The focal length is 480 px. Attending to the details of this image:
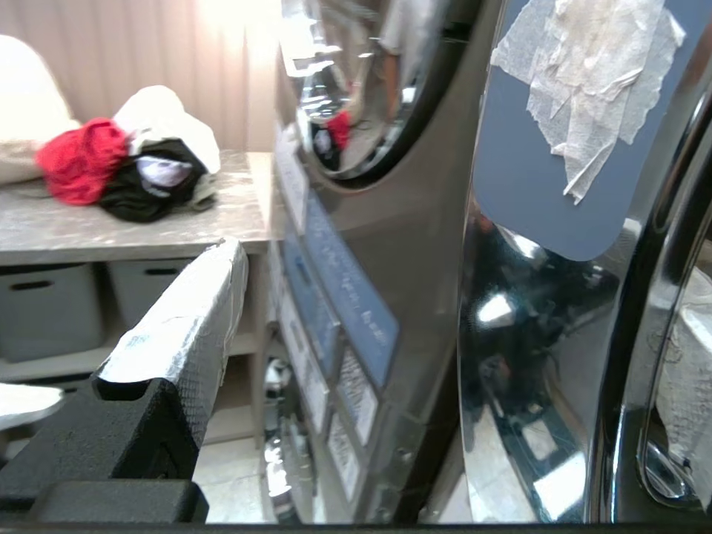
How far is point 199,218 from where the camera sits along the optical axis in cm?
115.2

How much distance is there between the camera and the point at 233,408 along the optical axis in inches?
67.45

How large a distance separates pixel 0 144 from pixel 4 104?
0.258ft

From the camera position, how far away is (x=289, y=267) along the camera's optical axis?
0.853m

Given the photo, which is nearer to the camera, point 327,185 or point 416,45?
point 416,45

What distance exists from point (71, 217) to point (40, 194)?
11.1 cm

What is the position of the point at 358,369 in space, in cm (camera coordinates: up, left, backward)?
(-12.4, -0.4, -58.8)

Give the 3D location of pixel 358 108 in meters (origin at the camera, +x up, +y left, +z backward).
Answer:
(0.167, -0.003, -0.514)

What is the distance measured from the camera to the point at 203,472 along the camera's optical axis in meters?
1.575

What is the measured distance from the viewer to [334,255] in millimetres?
624

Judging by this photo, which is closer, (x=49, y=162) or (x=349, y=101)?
(x=349, y=101)

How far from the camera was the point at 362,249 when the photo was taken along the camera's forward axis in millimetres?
536

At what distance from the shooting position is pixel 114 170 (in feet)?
3.415

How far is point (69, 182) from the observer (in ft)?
3.402

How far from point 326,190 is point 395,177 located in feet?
0.624

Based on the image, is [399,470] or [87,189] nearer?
[399,470]

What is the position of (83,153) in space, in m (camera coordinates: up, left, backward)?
(0.228, 0.543, -1.002)

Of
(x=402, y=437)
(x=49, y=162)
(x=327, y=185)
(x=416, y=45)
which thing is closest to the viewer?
(x=416, y=45)

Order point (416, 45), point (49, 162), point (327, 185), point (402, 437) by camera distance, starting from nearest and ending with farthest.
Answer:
point (416, 45) → point (402, 437) → point (327, 185) → point (49, 162)

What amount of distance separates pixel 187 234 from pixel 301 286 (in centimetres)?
42.3

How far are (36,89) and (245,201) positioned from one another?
0.476 m

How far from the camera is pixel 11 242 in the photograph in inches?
37.64

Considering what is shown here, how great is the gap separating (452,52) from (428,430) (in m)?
0.355
